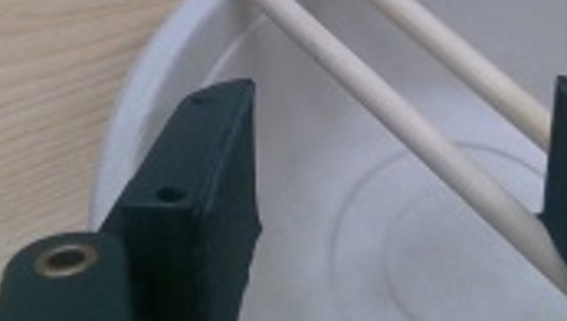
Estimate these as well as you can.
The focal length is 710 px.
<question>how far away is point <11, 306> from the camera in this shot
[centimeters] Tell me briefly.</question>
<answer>The distance from the camera to point <11, 306> is 6.5 centimeters.</answer>
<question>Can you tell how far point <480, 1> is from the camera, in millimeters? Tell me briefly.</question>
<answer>Point <480, 1> sits 148 millimeters from the camera.</answer>
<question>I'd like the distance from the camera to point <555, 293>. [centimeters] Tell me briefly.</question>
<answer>Relative to the camera, point <555, 293> sits at a depth of 14.9 centimeters.</answer>
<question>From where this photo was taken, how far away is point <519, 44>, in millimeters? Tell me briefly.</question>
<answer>Relative to the camera, point <519, 44> sits at a depth of 152 millimeters.</answer>
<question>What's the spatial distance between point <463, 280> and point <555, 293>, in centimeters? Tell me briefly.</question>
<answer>A string stretched from point <463, 280> to point <555, 293> would measure 1.9 centimeters.</answer>
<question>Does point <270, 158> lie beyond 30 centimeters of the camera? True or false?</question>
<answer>False</answer>
